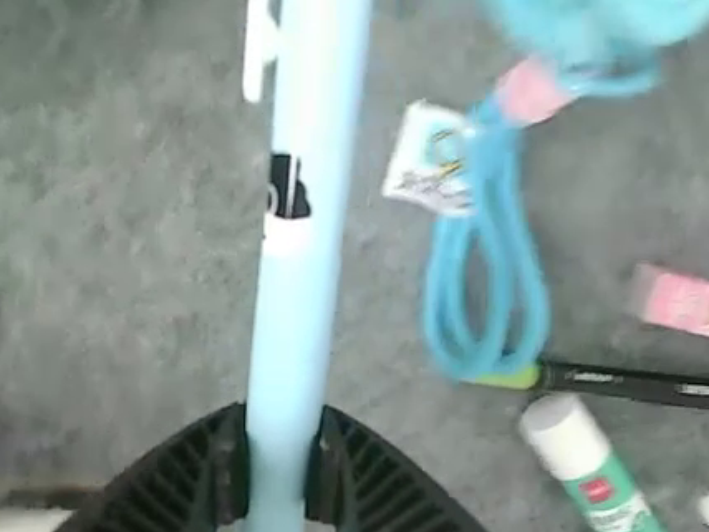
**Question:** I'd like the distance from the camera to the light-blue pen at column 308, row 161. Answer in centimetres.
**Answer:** 10.7cm.

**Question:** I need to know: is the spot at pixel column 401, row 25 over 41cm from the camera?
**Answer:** No.

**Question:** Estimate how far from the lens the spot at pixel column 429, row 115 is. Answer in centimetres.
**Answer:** 22.3cm.

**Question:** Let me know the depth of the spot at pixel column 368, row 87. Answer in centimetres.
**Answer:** 21.9cm.

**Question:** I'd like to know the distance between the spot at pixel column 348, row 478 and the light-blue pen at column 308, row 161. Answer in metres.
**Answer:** 0.048m.

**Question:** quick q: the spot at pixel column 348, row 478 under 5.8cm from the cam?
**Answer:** No.

